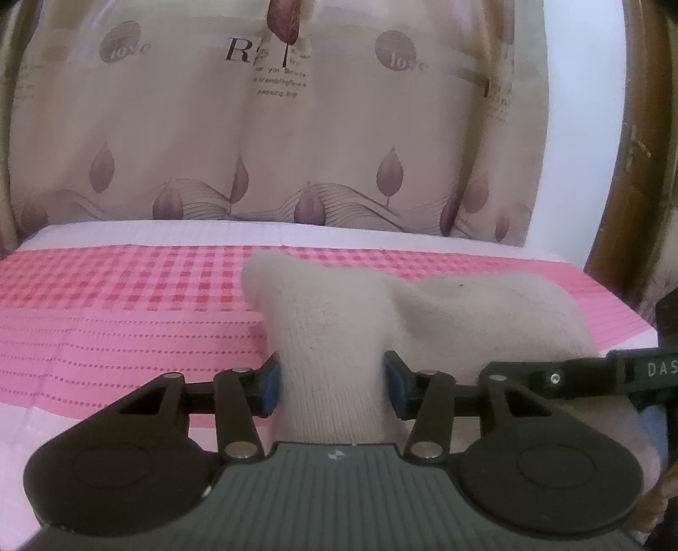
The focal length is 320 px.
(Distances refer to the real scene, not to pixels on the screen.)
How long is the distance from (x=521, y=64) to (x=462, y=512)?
0.734 meters

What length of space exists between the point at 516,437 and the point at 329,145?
498 millimetres

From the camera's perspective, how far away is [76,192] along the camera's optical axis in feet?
1.249

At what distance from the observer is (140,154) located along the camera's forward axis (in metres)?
0.398

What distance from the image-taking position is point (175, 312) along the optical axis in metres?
0.265

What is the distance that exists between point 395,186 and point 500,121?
24.0 cm

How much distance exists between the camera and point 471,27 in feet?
1.349

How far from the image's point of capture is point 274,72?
0.352 meters

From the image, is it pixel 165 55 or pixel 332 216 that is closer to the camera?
pixel 165 55

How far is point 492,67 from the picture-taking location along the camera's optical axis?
438 mm

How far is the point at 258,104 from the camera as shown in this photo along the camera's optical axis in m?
0.383

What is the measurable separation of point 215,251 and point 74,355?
23.6cm

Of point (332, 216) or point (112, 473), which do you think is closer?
point (112, 473)

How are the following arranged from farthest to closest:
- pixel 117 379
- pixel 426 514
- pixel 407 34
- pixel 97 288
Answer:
pixel 407 34 > pixel 97 288 > pixel 117 379 > pixel 426 514

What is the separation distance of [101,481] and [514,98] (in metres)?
0.732

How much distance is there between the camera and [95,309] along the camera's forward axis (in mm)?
241

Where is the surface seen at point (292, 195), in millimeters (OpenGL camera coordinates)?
(-72, 138, -506)

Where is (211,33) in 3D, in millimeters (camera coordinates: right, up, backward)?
(-184, 364, -334)

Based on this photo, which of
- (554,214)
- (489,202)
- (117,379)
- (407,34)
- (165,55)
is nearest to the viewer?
(117,379)

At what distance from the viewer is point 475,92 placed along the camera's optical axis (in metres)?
0.484

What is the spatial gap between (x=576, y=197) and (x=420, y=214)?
21.61 inches

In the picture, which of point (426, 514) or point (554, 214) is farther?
point (554, 214)

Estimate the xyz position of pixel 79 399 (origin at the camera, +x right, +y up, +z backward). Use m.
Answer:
(-0.178, -0.082, -0.153)
